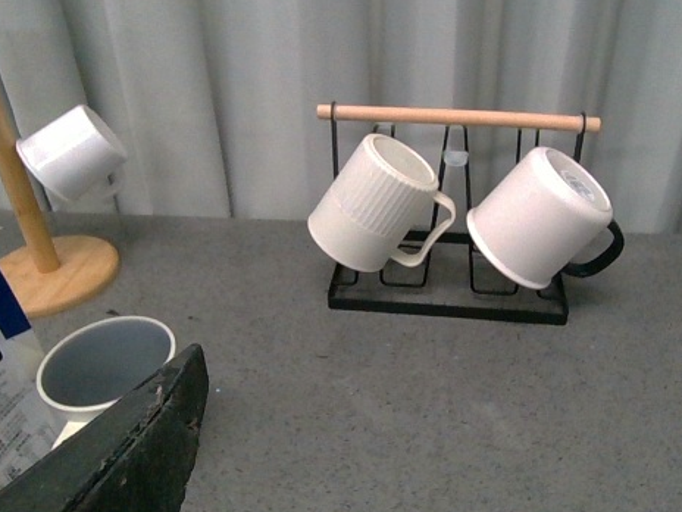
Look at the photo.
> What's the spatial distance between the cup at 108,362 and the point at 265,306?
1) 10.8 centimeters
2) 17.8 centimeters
2)
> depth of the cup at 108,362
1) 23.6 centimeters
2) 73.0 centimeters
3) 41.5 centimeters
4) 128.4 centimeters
3)
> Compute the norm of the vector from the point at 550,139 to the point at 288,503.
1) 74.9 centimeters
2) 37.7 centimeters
2)
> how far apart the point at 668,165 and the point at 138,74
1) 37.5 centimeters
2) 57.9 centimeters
2)
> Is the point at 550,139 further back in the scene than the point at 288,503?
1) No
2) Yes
2)
